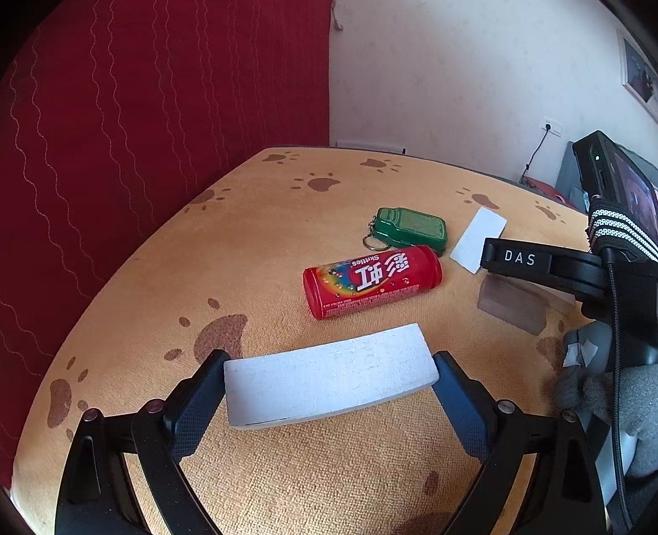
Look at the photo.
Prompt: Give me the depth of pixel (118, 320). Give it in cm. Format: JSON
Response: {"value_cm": 15.1}

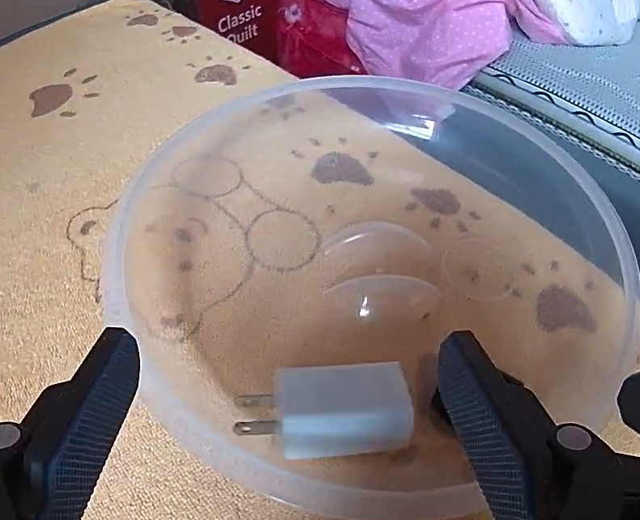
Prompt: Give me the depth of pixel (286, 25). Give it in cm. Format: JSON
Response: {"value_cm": 129.0}

